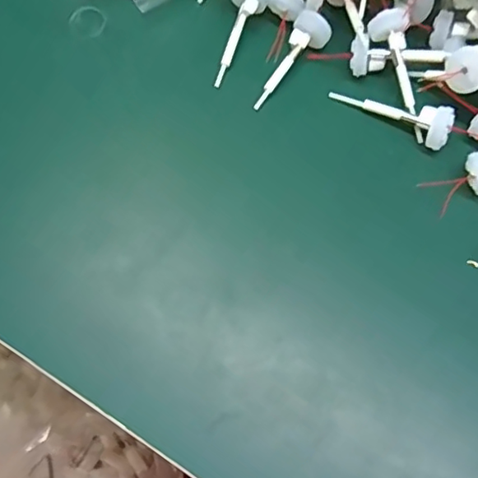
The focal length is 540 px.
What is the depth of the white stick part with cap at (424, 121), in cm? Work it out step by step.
Endpoints: (328, 96), (454, 113)
Real span: about 6.7 cm
Span in pixels = sqrt((454 - 328)^2 + (113 - 96)^2) = 127 px
Depth = focal length * real span / span in pixels = 540 * 6.7 / 127 = 28.5 cm
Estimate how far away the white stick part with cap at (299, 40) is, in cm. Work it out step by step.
Endpoints: (306, 8), (258, 110)
Real span: about 6.1 cm
Span in pixels = sqrt((306 - 258)^2 + (110 - 8)^2) = 113 px
Depth = focal length * real span / span in pixels = 540 * 6.1 / 113 = 29.2 cm
